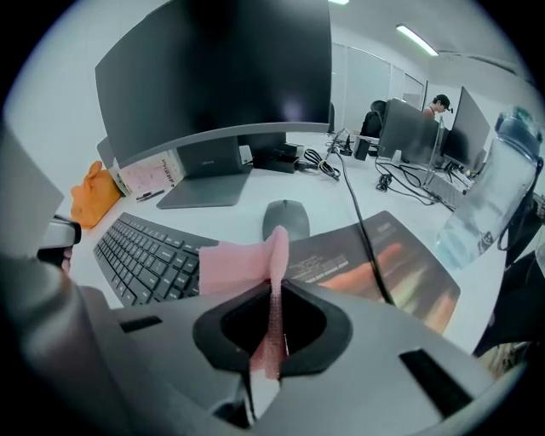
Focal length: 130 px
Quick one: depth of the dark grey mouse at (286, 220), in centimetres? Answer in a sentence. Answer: In camera coordinates, the dark grey mouse at (286, 220) has a depth of 16.1 cm.
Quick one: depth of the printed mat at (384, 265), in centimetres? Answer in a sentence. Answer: The estimated depth of the printed mat at (384, 265) from the camera is 12.9 cm.
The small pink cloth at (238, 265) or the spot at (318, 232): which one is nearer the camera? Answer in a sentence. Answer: From the camera's viewpoint, the closer of the small pink cloth at (238, 265) and the spot at (318, 232) is the small pink cloth at (238, 265).
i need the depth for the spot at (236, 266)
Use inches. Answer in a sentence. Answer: The spot at (236, 266) has a depth from the camera of 4.7 in.
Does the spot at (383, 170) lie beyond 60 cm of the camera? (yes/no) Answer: No
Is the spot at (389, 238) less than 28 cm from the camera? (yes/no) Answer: Yes
